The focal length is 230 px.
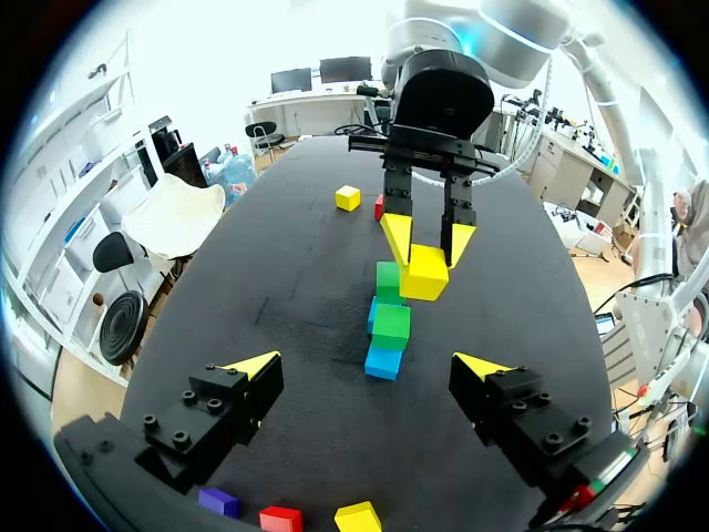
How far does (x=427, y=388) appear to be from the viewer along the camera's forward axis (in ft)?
0.677

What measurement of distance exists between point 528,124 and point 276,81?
3073mm

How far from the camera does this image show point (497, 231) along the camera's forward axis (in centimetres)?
35.9

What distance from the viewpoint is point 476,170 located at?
0.185m

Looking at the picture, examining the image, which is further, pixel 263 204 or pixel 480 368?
pixel 263 204

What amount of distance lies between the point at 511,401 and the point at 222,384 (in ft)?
0.310

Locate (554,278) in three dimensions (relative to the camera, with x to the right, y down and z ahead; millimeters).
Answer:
(309, 13, 289)

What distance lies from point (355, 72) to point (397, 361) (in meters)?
3.036

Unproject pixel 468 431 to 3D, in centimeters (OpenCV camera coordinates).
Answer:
(10.1, 15.7, 17.2)

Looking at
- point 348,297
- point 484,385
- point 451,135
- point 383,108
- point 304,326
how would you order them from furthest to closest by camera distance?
1. point 383,108
2. point 348,297
3. point 304,326
4. point 451,135
5. point 484,385

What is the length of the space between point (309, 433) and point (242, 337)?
13.6 cm

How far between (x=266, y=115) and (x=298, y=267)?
3.380 m

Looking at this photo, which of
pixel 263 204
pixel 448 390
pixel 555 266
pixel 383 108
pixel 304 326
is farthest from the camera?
pixel 383 108

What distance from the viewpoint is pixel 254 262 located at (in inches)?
12.48

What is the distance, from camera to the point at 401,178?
0.566ft

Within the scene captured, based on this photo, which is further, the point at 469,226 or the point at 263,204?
the point at 263,204

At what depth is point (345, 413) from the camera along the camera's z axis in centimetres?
19.2

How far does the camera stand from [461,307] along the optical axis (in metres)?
0.266

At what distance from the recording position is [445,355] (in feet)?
0.750

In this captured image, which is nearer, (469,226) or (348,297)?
(469,226)

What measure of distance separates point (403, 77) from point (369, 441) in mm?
302

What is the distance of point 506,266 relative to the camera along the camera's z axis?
308 mm

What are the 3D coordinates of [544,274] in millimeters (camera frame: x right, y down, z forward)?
(289, 5, 295)
